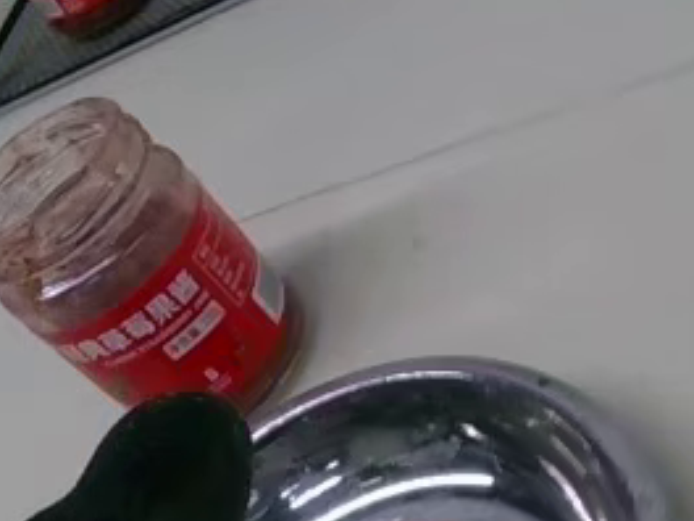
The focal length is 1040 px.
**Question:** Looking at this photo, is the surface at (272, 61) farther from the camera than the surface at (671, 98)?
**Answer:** yes

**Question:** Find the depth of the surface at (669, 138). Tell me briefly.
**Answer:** The estimated depth of the surface at (669, 138) from the camera is 11.1in.

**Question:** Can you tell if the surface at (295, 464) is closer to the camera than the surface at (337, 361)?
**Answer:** yes

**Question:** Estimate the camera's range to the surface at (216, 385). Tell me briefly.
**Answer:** The depth of the surface at (216, 385) is 11.2in.

